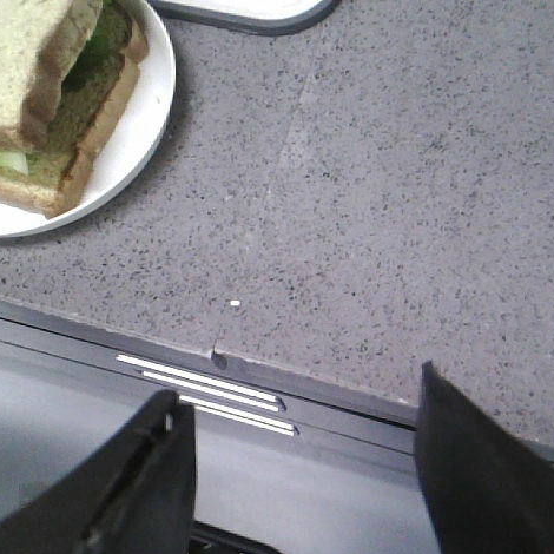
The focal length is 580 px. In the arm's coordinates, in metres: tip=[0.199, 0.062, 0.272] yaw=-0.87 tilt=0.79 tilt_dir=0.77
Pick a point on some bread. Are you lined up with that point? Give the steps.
Bread: pixel (91, 106)
Where the gripper would land if it went straight down: (350, 525)
Gap right in the image: about -0.122 m
Gap up in the image: about 0.198 m
Image right, in the arm's axes = (cos(yaw), sin(yaw)) = (cos(-0.87), sin(-0.87)) = (0.645, -0.764)
Image up, in the arm's axes = (-sin(yaw), cos(yaw)) = (0.764, 0.645)
Move = gap right * image right + gap up * image up = -0.122 * (0.645, -0.764) + 0.198 * (0.764, 0.645) = (0.073, 0.221) m
Goal = tip + move = (0.199, 0.062) + (0.073, 0.221) = (0.272, 0.283) m
Distance to move = sqrt(0.073^2 + 0.221^2) = 0.233 m
Lined up (within 0.02 m)? 0.233 >= 0.02, so no
